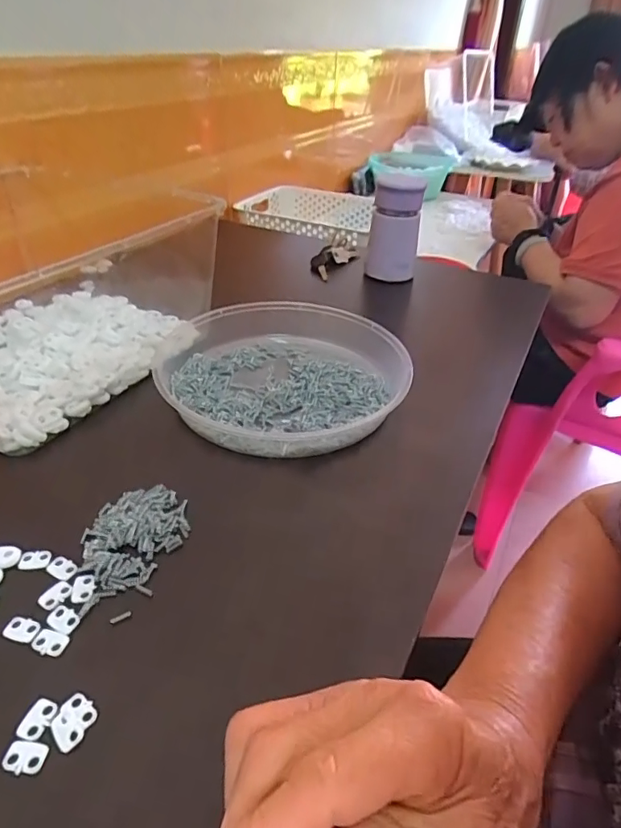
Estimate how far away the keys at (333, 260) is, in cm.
76.9
